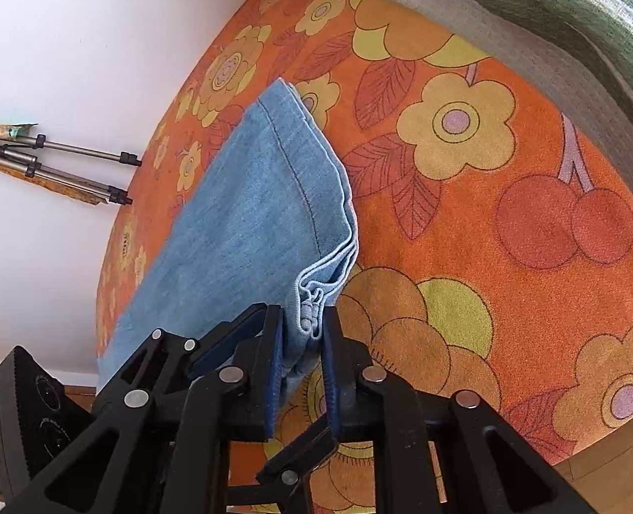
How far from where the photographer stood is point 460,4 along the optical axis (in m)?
0.148

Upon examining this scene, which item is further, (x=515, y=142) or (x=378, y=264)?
(x=378, y=264)

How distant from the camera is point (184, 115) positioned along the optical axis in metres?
0.434

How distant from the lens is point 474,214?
0.131m

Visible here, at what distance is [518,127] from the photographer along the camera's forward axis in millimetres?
117

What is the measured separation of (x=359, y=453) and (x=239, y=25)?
21.61 inches

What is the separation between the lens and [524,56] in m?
0.140

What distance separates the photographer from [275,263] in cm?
21.5

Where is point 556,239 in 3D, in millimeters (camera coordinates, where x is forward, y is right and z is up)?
(102, 104, 5)

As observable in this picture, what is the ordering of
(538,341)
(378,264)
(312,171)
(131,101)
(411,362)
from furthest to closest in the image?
(131,101) → (312,171) → (378,264) → (411,362) → (538,341)

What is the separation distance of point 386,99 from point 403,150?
4.2 cm

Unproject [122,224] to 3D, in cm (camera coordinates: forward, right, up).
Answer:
(61.8, -45.8, 7.2)

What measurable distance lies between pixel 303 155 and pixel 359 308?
112mm

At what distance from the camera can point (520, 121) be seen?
116 millimetres

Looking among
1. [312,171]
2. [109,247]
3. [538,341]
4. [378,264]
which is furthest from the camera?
[109,247]

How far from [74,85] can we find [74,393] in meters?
2.085

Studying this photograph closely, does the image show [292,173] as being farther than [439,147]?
Yes

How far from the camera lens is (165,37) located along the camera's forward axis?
1.302 feet

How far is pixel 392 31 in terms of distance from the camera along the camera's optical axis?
0.176m

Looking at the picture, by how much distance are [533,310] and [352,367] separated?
8.4cm

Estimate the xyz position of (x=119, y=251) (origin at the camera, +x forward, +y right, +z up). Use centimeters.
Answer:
(59.6, -44.7, 0.6)

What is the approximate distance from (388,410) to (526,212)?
0.346ft

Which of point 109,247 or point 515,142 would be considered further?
point 109,247
